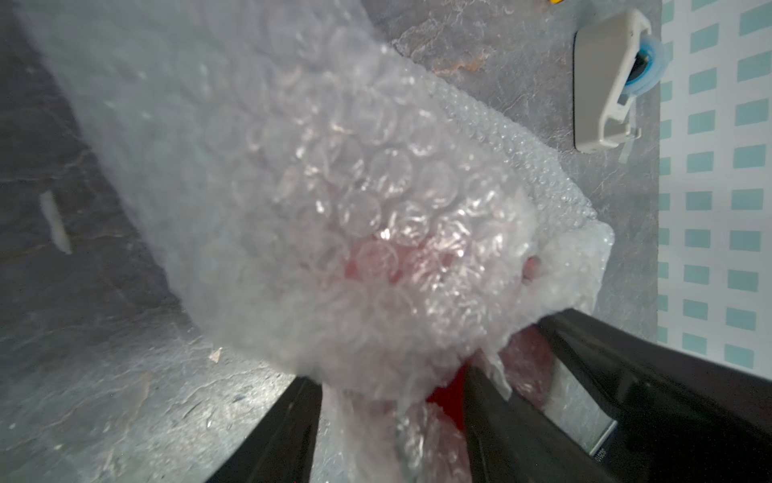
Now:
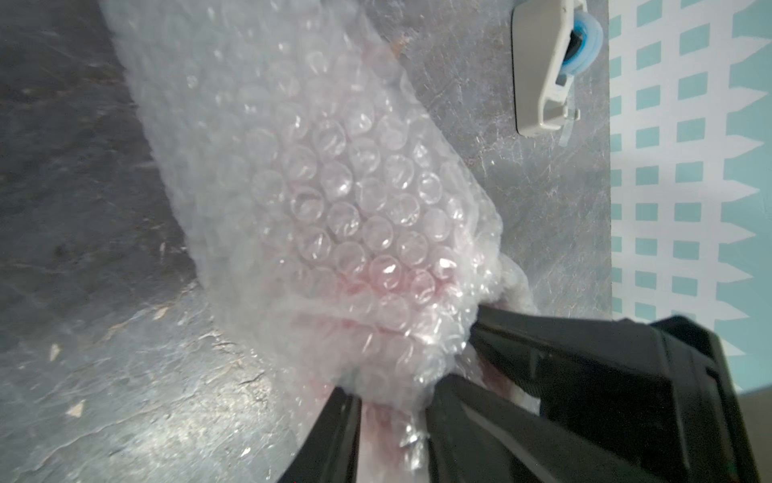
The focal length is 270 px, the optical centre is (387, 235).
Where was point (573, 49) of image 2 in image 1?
[638, 70]
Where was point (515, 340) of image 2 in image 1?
moved
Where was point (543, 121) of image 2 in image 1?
[603, 138]
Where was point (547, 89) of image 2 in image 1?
[608, 107]
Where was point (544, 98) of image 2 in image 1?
[605, 116]
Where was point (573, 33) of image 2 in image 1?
[638, 55]
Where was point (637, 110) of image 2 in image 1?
[689, 134]
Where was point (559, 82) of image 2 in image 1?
[620, 101]
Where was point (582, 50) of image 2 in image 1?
[647, 71]
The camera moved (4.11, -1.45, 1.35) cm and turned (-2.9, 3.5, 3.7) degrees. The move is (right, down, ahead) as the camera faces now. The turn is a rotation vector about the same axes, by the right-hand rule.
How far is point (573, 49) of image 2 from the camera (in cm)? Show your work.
Same point in image 1: (638, 70)
Lens distortion: small, but non-square pixels can throw off triangulation
Depth by eye: about 25.5 cm
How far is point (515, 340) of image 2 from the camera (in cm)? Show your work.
Same point in image 1: it moved, so can't triangulate
Depth by eye: about 11.1 cm
